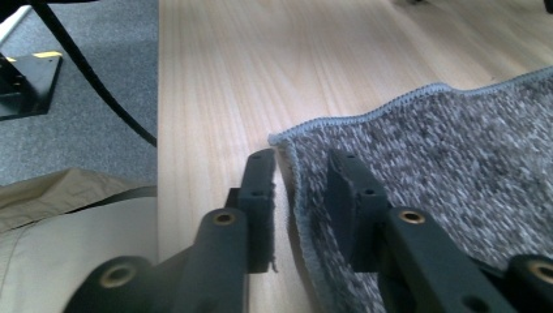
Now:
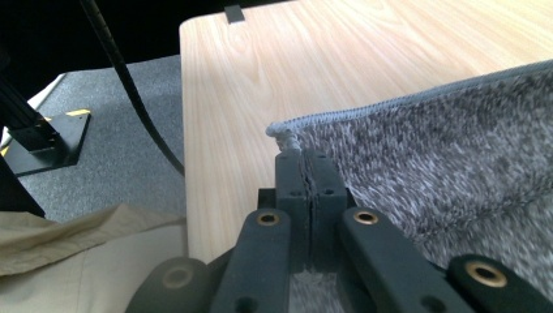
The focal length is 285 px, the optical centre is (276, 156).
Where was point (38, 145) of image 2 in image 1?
[1, 89]
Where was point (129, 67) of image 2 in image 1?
[106, 5]
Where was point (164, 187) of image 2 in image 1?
[147, 143]
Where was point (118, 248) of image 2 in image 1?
[66, 230]
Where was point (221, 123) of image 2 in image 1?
[214, 60]
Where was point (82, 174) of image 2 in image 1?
[54, 124]
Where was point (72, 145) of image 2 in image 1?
[41, 91]
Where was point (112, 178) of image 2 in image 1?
[89, 130]
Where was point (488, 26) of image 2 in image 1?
out of view
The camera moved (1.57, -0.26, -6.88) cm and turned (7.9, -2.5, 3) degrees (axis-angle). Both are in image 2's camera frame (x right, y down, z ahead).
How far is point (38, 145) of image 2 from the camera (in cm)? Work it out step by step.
Match in image 1: (1, 89)
Lens distortion: small
With the camera's turn undone = (1, 89) rotated by (-7.9, 2.5, -3) degrees = (27, 144)
Shift in x = 27 − 38 = -11 px
Pixels from centre = 27 − 276 = -249 px
Depth = (focal length × move right − pixels from centre × move ahead) ÷ shift = (285 × 1.57 − (-249) × (-6.88)) ÷ (-11) = (447.45 − 1713.12) ÷ (-11) = -1265.67 ÷ (-11) = 115.1 cm
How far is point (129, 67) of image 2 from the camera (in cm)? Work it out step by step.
Match in image 1: (106, 5)
Lens distortion: small
With the camera's turn undone = (106, 5) rotated by (-7.9, 2.5, -3) degrees = (125, 63)
Shift in x = 125 − 129 = -4 px, too small to triangulate
Estimated depth ≈ 157.2 cm
